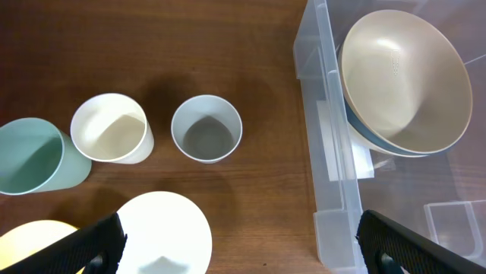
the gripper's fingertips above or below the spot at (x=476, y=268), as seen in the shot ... Above.
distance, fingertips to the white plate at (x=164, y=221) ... 9.7 inches.
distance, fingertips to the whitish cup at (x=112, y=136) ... 11.4 inches.
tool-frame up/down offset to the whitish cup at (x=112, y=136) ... Down: 2.7 inches.
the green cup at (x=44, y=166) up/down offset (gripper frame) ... Down: 3.8 inches.
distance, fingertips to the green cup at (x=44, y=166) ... 13.0 inches.
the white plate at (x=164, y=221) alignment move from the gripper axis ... Left: 3.9 inches; down: 6.2 inches.
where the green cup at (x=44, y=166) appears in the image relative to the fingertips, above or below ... Above.
